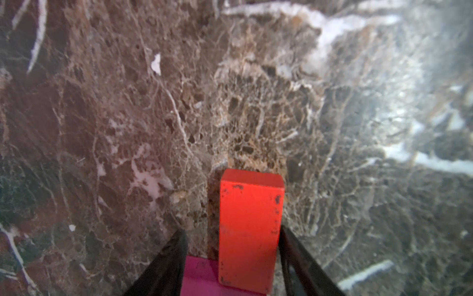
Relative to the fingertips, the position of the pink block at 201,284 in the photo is lower.
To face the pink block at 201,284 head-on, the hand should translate 18 millimetres to the left and 23 millimetres down.
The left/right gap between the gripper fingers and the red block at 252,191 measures 9 millimetres to the right.
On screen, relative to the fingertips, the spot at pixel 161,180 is higher.
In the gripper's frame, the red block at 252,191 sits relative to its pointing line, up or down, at 36 millimetres up.
